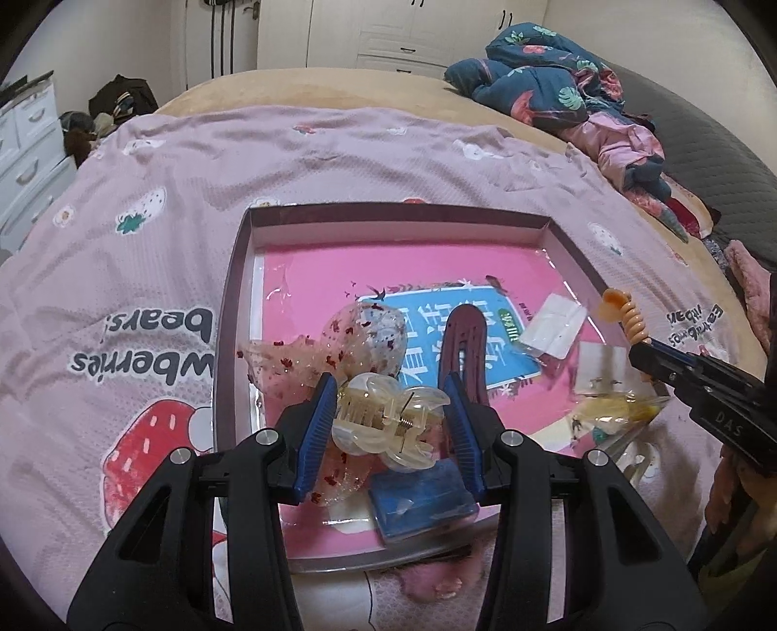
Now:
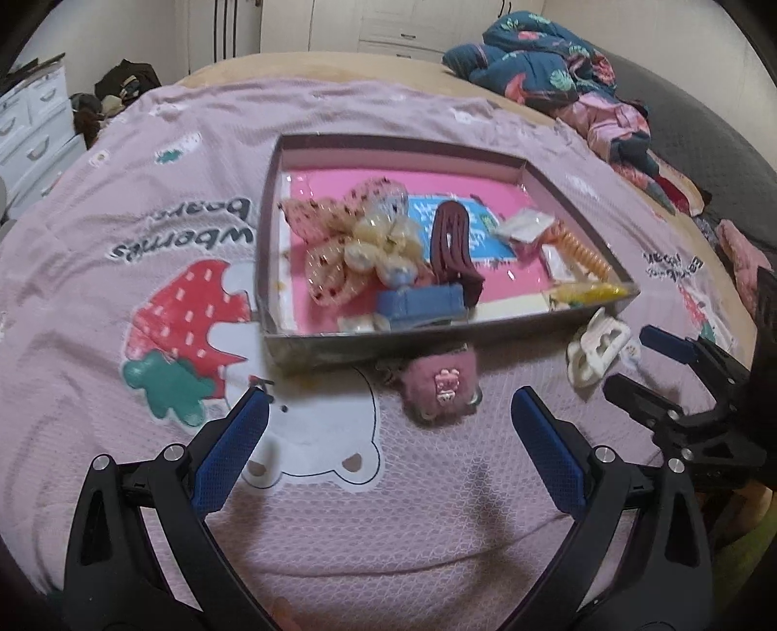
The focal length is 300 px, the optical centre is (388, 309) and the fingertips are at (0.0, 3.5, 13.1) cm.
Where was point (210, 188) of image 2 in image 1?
[168, 284]
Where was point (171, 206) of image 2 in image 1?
[126, 310]
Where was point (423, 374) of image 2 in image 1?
[422, 582]
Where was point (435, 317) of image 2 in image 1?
[441, 517]
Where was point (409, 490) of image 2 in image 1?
out of view
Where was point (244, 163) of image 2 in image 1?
[210, 242]
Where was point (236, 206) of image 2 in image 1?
[195, 321]
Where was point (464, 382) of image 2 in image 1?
[466, 586]
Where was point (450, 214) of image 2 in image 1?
[465, 327]
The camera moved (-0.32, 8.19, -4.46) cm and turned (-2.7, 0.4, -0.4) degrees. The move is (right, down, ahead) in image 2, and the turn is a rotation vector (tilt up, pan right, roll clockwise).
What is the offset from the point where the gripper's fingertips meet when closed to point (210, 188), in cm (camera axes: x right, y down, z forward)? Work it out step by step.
In image 1: (168, 284)
Lens distortion: too large to triangulate
Depth by eye: about 21.8 cm
Right of the camera: about -15.9 cm
Down from the camera: about -10.8 cm
From the fingertips = (right, down, depth) - fingertips = (-15.9, -10.8, 21.8) - (0.0, 3.5, 13.1) = (-15.9, -14.3, 8.7) cm
Between the fingers? no
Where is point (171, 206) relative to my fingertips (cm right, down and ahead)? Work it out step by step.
In image 1: (126, 310)
Lens distortion: too large to triangulate
Depth by eye: about 20.1 cm
Right of the camera: about -19.0 cm
Down from the camera: about -9.1 cm
From the fingertips = (right, down, depth) - fingertips = (-19.0, -9.1, 20.1) - (0.0, 3.5, 13.1) = (-19.0, -12.6, 7.0) cm
Between the fingers? no
